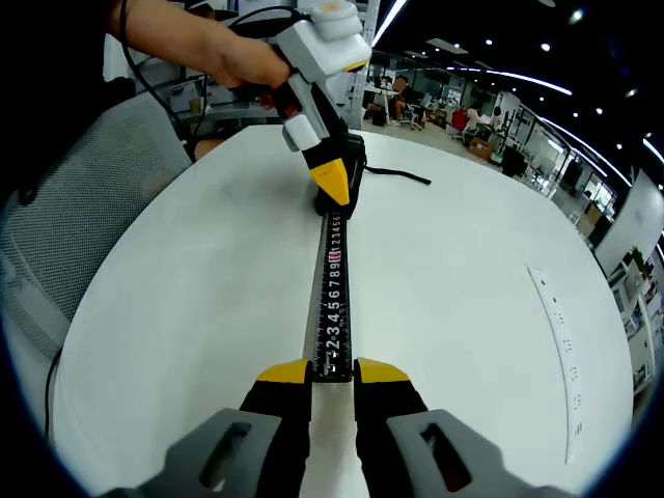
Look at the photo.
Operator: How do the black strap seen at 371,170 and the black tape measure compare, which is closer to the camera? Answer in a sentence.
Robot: Comparing how far the black strap seen at 371,170 and the black tape measure are from the camera, the nearer is the black tape measure.
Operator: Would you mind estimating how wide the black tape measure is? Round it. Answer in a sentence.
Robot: Edge to edge, the black tape measure spans 2 centimetres.
